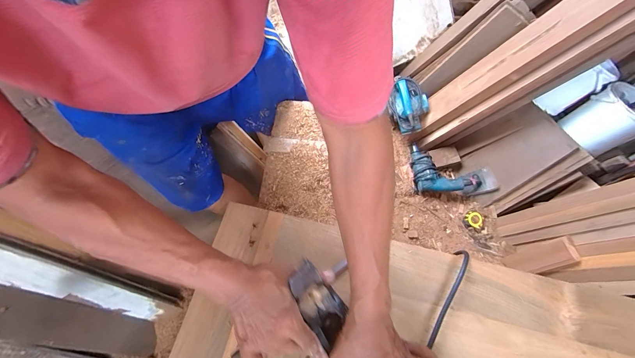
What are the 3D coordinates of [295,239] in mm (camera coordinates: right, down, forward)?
(-37, 104, 487)

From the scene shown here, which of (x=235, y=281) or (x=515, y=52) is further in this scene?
(x=515, y=52)

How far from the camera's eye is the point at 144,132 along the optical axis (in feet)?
1.730

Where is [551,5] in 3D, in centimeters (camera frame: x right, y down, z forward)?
(70.0, -51.7, 85.2)

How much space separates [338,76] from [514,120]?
1.106 m

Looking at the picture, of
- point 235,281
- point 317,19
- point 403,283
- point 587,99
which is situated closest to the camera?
point 317,19

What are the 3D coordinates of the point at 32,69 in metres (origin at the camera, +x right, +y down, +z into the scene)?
(-0.217, -0.083, 0.217)

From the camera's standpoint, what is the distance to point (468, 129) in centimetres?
115.0

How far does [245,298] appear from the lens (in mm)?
349

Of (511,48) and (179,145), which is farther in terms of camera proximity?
(511,48)

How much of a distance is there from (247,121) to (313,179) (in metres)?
0.276

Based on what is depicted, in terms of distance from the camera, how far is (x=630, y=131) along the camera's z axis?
892 millimetres

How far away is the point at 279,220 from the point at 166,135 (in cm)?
28.4

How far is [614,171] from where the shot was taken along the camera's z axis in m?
0.967

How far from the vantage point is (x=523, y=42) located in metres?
0.877

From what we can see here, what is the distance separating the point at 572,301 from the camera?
17.69 inches

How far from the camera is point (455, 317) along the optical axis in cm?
44.0

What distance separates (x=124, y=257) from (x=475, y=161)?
1214 millimetres

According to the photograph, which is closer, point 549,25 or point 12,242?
point 12,242

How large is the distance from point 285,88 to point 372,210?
1.441 ft

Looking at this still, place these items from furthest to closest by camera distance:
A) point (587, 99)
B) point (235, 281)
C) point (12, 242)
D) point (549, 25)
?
point (587, 99)
point (549, 25)
point (12, 242)
point (235, 281)

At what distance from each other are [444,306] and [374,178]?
28.1 cm

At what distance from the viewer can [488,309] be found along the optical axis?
44.5 cm
